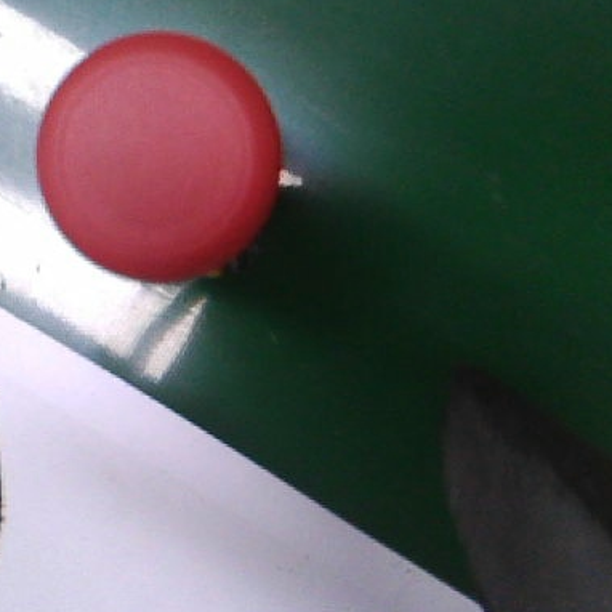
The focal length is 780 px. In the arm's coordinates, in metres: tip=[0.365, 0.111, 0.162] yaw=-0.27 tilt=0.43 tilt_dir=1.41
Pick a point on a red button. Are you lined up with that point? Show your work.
Red button: pixel (161, 136)
Spot straight below the gripper: (242, 373)
Offset right in the picture ≈ -0.006 m
Offset up in the picture ≈ 0.042 m
Picture right, in the arm's axes = (cos(yaw), sin(yaw)) = (cos(-0.27), sin(-0.27)) = (0.964, -0.267)
Picture up, in the arm's axes = (-sin(yaw), cos(yaw)) = (0.267, 0.964)
Move = offset right * picture right + offset up * picture up = -0.006 * (0.964, -0.267) + 0.042 * (0.267, 0.964) = (0.005, 0.042) m
Target = tip + move = (0.365, 0.111) + (0.005, 0.042) = (0.370, 0.153) m
Distance to move = sqrt(0.005^2 + 0.042^2) = 0.042 m
Lined up (within 0.02 m)? 0.042 >= 0.02, so no
